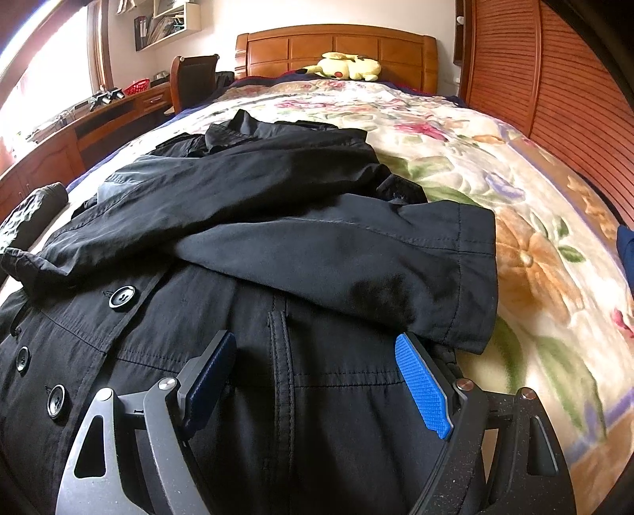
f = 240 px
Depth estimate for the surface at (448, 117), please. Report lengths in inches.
23.6 inches

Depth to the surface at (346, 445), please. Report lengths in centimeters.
8.4 centimeters

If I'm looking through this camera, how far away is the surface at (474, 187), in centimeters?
26.8 centimeters

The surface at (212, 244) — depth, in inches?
5.9 inches

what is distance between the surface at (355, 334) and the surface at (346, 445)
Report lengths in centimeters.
5.6 centimeters

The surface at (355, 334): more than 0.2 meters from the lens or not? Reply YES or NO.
NO

